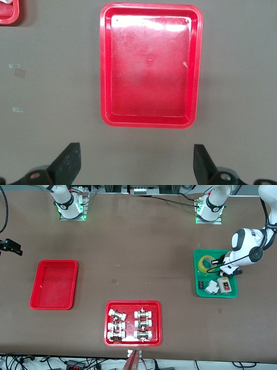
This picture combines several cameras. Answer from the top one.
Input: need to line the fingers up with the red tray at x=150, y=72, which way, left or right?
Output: That's right.
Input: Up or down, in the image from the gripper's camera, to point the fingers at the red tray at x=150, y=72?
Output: Needs to go up.
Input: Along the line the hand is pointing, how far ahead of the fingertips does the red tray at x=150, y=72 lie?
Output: 385 mm in the pointing direction.
